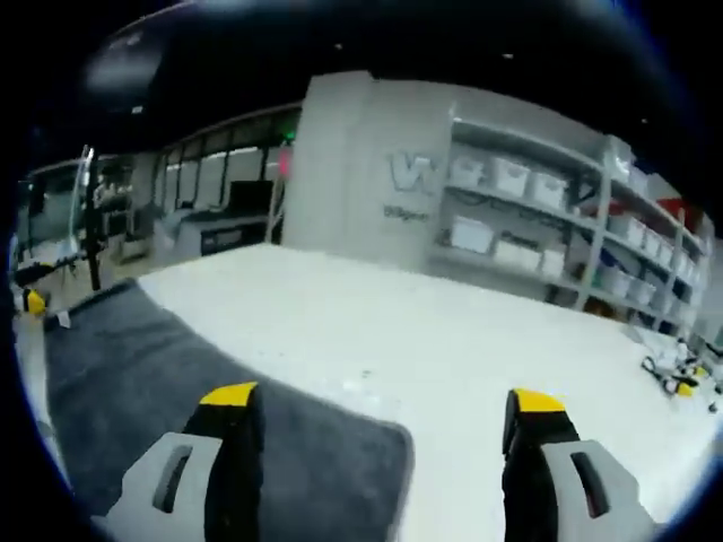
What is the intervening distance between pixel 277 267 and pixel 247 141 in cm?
369.4

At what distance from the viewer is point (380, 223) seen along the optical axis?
8.161 ft

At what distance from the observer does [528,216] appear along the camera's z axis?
205.1 cm

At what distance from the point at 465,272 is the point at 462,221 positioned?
62.2 cm

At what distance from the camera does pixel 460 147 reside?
2016 millimetres

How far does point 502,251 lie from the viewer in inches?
75.02

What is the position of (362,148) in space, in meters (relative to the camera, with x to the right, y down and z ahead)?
(-0.152, -1.457, 2.302)

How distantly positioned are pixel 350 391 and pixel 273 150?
3756mm

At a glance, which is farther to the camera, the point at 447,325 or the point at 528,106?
the point at 528,106

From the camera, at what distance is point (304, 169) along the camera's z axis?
2.332m

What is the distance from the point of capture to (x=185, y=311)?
352 millimetres

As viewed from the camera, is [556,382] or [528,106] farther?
[528,106]

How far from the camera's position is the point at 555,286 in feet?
6.808

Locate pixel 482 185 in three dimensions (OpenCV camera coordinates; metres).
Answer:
(0.901, -0.820, 1.762)

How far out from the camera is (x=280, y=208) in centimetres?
239.9

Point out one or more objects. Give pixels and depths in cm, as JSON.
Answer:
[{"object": "white tabletop", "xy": [452, 339], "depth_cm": 42.7}]

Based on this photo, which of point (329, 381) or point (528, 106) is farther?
point (528, 106)

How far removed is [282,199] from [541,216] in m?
2.784
